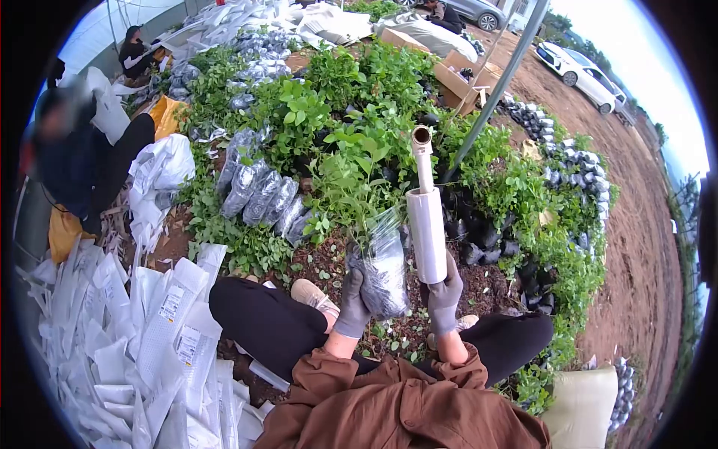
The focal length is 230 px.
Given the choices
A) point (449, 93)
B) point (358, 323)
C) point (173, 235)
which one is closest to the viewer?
point (358, 323)

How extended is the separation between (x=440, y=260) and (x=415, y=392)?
0.699 feet

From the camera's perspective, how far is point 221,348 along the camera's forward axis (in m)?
0.616

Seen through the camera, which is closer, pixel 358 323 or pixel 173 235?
pixel 358 323

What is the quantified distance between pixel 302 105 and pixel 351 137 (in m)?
0.192

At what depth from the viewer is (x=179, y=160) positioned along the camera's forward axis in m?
0.736

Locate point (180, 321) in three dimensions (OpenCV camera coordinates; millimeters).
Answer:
(-560, 273, 488)

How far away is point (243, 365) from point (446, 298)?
69.8cm

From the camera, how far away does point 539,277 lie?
92.6cm

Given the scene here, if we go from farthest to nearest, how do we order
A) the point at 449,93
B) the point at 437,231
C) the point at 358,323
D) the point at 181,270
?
the point at 449,93
the point at 181,270
the point at 358,323
the point at 437,231

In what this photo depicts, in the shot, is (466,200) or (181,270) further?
(466,200)

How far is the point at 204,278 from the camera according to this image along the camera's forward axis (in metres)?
0.592

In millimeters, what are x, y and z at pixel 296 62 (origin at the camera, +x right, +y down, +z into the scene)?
(-502, -1240, 1293)

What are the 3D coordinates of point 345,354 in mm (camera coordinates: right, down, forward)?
(-37, 230, 388)

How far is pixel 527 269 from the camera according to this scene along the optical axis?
97.4cm

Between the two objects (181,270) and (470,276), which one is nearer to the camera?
(181,270)

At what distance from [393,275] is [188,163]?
1.044m

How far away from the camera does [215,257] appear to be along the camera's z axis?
0.675 meters

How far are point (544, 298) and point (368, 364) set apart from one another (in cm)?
95.7

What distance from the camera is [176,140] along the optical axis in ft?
2.235

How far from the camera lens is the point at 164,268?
0.664 m

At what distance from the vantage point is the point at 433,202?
0.326 metres

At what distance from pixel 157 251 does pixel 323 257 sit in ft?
2.462
